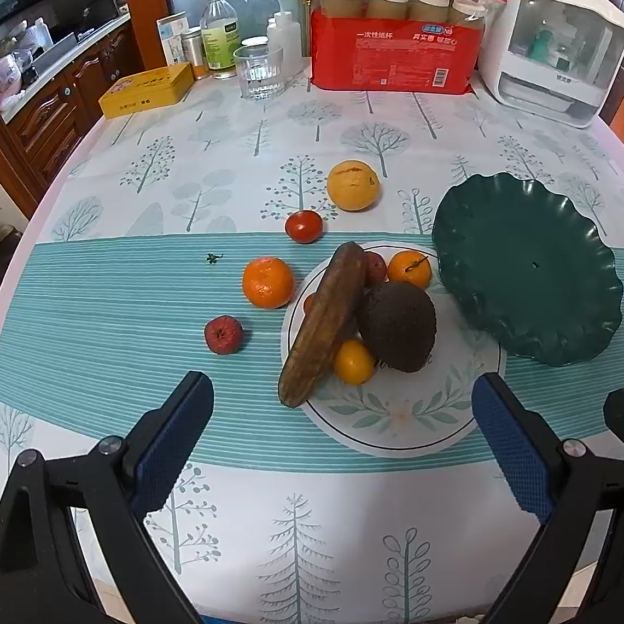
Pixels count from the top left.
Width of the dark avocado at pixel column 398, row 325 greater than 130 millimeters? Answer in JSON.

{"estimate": false}

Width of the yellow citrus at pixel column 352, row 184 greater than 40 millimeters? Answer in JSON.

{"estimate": true}

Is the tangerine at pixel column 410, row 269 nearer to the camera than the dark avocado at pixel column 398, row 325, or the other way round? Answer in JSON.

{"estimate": "dark avocado"}

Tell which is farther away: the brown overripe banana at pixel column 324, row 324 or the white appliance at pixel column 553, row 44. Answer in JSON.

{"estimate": "white appliance"}

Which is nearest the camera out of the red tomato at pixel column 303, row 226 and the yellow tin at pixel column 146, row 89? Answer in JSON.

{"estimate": "red tomato"}

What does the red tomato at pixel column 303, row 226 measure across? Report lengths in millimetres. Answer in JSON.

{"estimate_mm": 38}

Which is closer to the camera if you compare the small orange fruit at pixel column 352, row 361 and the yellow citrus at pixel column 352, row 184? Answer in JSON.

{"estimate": "small orange fruit"}

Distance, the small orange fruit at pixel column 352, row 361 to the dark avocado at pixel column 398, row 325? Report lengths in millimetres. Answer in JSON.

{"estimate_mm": 44}

